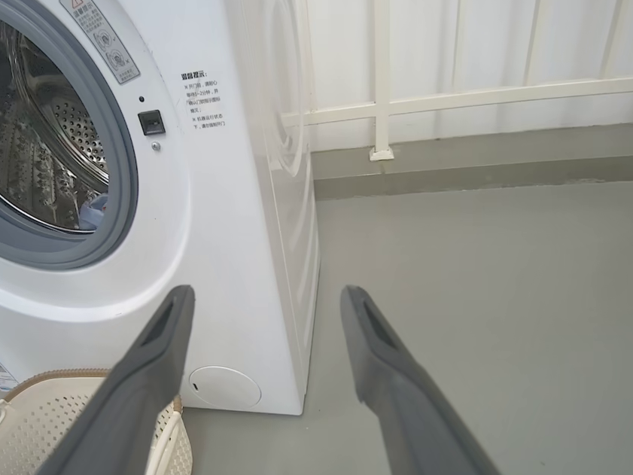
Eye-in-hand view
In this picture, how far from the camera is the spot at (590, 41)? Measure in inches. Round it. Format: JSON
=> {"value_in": 39}
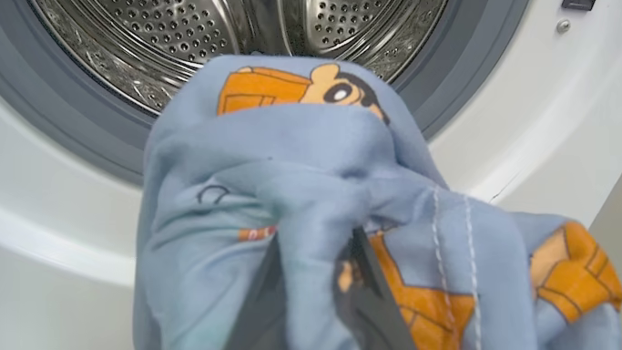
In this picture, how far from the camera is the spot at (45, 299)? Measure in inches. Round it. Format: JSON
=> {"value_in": 13}
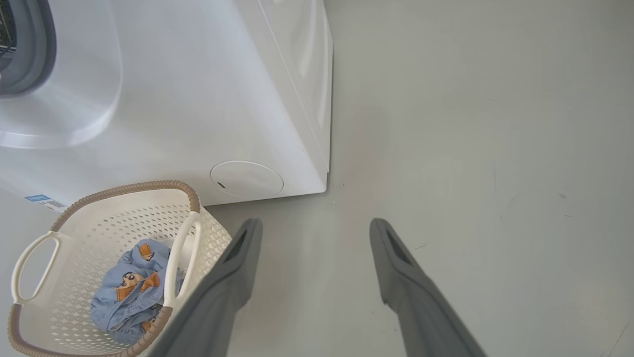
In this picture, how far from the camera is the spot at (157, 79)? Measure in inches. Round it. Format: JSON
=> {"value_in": 10}
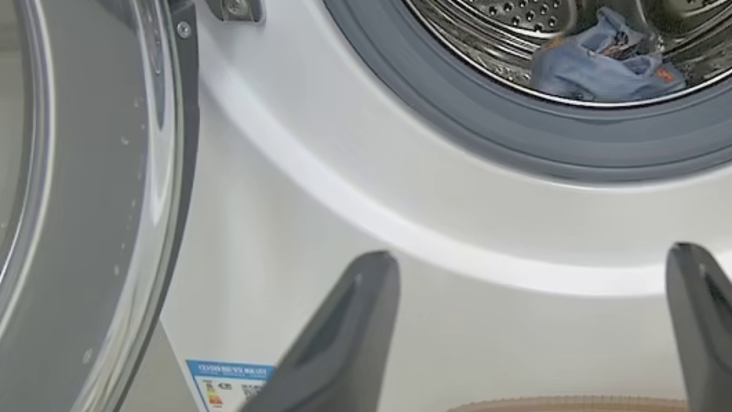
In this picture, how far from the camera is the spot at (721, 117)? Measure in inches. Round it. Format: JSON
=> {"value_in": 14}
